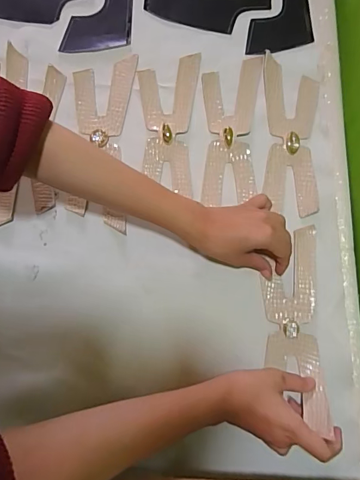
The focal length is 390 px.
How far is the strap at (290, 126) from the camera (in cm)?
52.3
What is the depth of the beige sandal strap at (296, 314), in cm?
45.9
